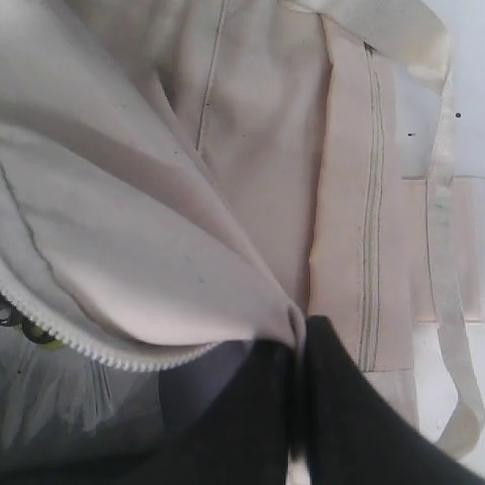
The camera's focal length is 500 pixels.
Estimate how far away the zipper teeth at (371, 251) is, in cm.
29.6
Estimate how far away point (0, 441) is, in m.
0.239
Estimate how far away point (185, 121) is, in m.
0.279
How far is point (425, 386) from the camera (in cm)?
32.7
